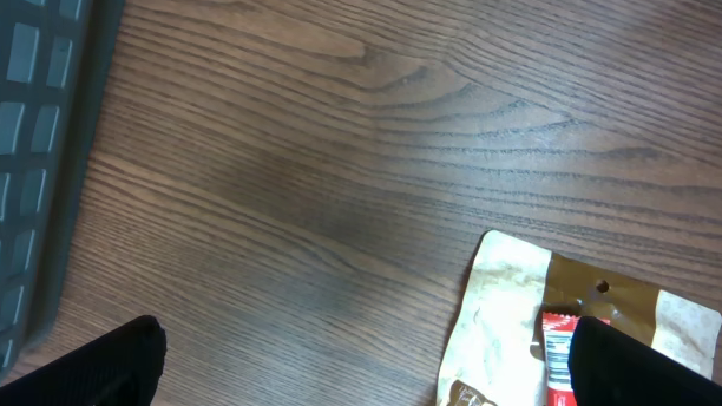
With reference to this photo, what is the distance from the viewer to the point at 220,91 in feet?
0.81

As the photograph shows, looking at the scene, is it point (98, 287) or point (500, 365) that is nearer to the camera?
point (500, 365)

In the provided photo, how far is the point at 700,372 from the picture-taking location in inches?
9.21

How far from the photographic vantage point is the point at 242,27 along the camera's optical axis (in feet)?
0.79

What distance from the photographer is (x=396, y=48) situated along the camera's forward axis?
0.23 meters

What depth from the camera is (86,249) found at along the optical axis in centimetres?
27.0

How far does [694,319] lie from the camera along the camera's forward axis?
0.771ft

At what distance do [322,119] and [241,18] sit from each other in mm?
81

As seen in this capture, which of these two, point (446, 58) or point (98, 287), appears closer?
point (446, 58)

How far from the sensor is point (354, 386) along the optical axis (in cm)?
26.5

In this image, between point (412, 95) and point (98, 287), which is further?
point (98, 287)

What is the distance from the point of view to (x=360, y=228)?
25.0cm

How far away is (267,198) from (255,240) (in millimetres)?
29

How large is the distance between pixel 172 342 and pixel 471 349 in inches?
8.24

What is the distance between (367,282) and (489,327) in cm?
8.4

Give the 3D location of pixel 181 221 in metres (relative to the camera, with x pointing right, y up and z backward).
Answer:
(-0.123, -0.012, -0.260)

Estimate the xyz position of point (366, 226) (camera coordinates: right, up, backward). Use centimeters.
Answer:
(0.3, -1.5, -24.9)

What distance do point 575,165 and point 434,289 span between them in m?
0.12

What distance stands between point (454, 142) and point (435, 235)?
0.196 feet

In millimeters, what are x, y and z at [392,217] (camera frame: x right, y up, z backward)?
(20, -9, -247)

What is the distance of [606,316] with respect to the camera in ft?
0.76
